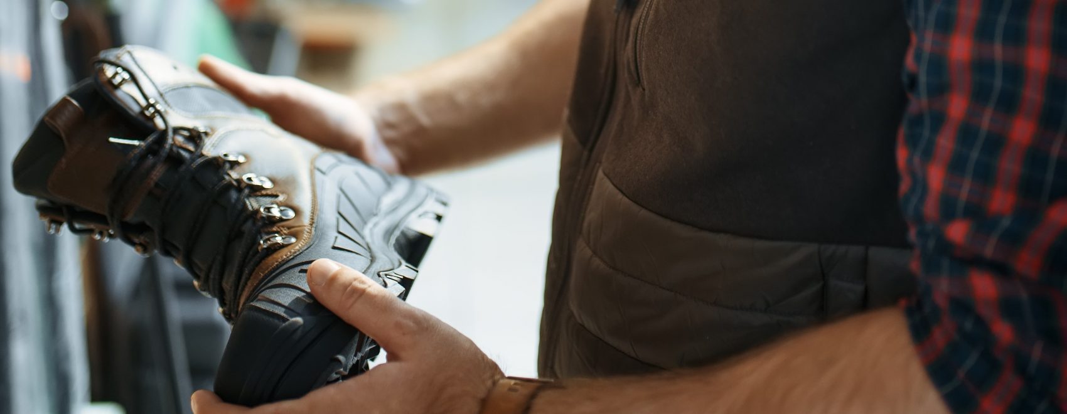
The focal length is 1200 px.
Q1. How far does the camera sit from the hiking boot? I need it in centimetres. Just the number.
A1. 75.2

